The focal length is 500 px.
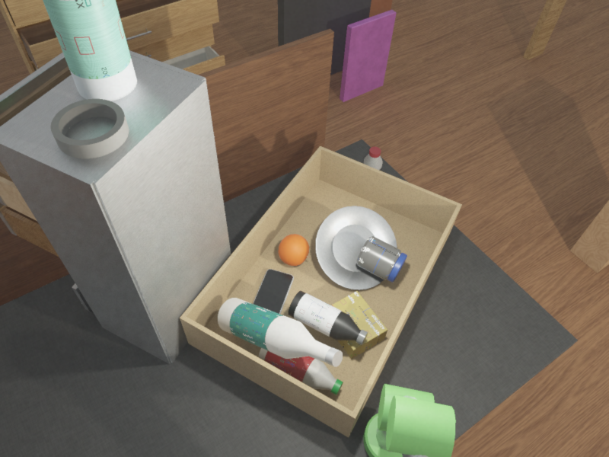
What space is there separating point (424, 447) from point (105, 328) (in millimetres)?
764

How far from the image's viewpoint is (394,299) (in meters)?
1.21

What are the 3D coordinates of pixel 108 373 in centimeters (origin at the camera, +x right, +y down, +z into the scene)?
(-41.9, 31.0, 107.8)

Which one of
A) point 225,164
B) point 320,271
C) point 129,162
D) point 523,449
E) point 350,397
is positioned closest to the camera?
point 129,162

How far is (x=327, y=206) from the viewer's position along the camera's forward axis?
4.540 feet

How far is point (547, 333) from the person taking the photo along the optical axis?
1170 millimetres

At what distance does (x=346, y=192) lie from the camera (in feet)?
4.65

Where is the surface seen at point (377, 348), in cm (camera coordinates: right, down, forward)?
(16.4, 26.8, 113.0)

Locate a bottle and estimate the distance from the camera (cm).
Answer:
(325, 318), 105.4 cm

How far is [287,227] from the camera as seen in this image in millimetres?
1334

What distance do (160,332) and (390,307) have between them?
53.0cm

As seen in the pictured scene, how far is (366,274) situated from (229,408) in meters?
0.44

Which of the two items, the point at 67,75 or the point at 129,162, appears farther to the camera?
the point at 67,75

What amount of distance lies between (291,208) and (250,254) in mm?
196

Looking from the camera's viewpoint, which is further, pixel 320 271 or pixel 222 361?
pixel 320 271

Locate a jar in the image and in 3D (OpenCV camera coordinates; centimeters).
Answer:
(381, 259), at (17.5, 7.0, 114.5)

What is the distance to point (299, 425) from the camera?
3.361ft

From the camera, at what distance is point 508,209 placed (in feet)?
7.88

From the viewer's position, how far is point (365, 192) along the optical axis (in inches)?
54.43

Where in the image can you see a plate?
[348,244]
